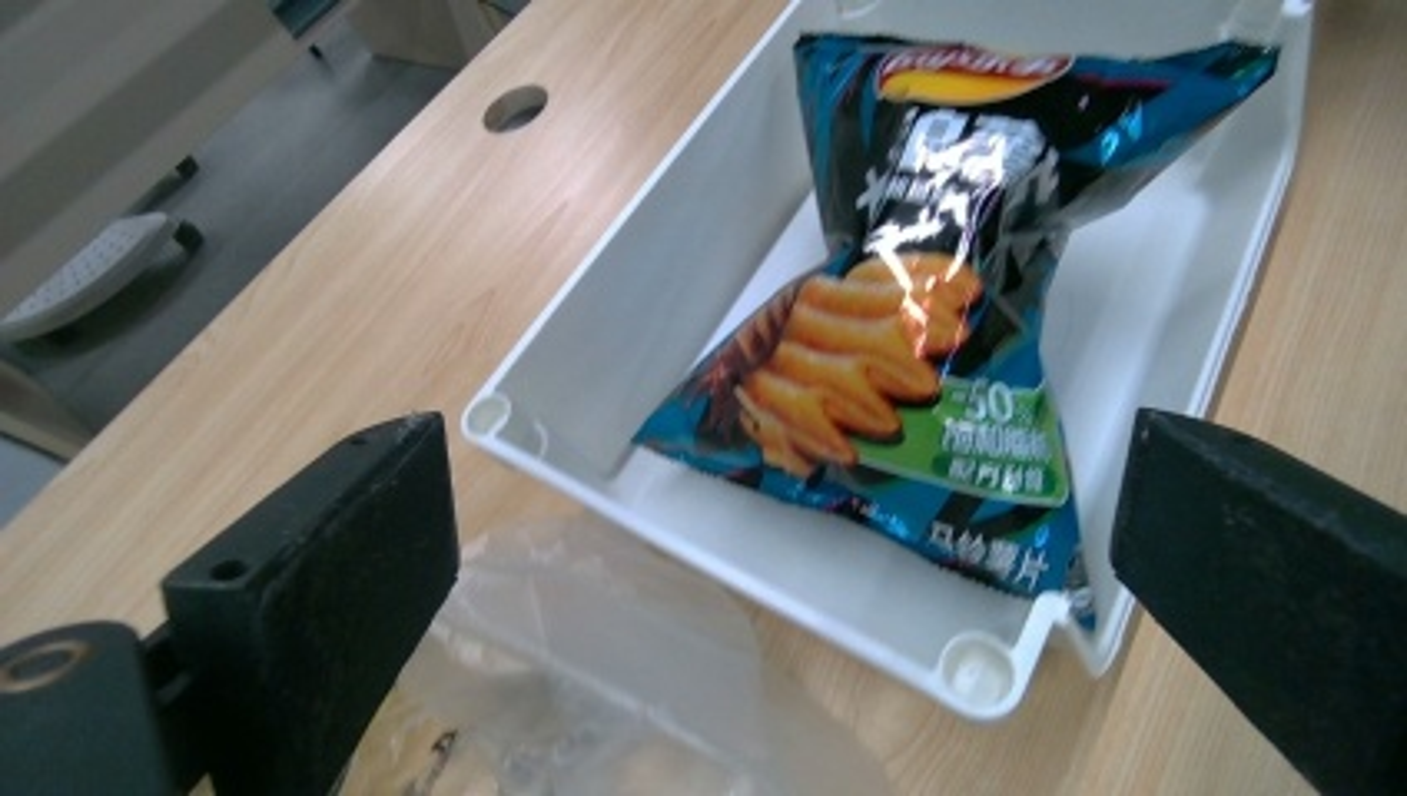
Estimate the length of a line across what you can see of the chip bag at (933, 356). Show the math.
True size ≈ 15.5 cm
Endpoints: (866, 525), (1054, 57)
Size in the image = sqrt((1054 - 866)^2 + (525 - 57)^2) = 504 px
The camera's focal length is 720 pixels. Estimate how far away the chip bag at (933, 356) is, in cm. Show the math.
Distance from the camera = focal length * true size / size in the image = 720 * 15.5 / 504 = 22.1 cm
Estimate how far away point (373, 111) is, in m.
1.750
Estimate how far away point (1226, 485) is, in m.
0.075
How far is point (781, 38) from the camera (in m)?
0.325
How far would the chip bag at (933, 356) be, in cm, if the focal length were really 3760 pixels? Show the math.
Distance from the camera = focal length * true size / size in the image = 3760 * 15.5 / 504 = 115.6 cm
